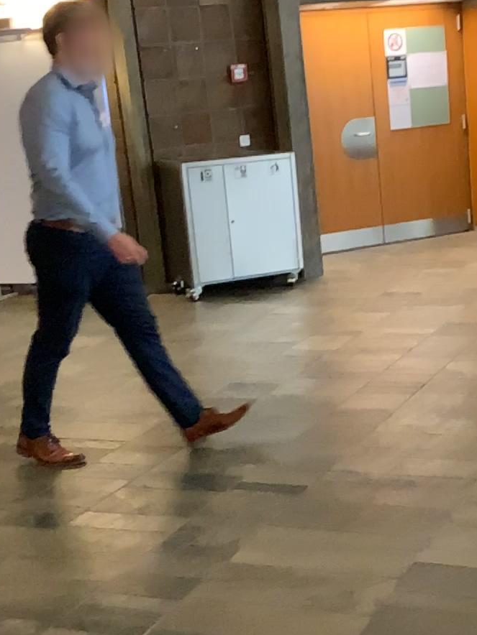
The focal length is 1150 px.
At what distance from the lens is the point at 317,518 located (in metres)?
3.96

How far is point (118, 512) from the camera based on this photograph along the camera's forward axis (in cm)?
425

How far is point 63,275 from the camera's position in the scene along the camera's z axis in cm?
465

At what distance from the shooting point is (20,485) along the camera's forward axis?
4646mm

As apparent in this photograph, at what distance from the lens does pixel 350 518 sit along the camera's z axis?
393 centimetres

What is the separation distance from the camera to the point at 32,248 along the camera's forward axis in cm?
468

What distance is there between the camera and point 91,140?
14.8ft

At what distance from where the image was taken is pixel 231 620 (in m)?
3.29
